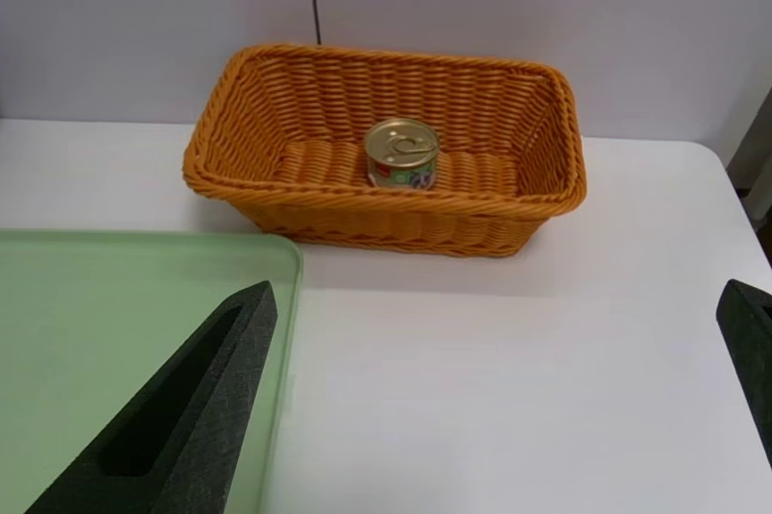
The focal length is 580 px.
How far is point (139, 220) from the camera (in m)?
0.502
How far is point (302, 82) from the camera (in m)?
0.531
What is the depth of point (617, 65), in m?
0.549
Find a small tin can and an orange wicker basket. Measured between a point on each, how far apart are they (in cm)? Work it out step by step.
Small tin can: pixel (402, 143), depth ≈ 50.6 cm
Orange wicker basket: pixel (299, 100), depth ≈ 54.0 cm
Difference across the image ≈ 11.1 cm
Depth difference = 54.0 - 50.6 = 3.4 cm
Total distance = √(difference across the image² + depth difference²) = √(11.1² + 3.4²) = 11.6 cm
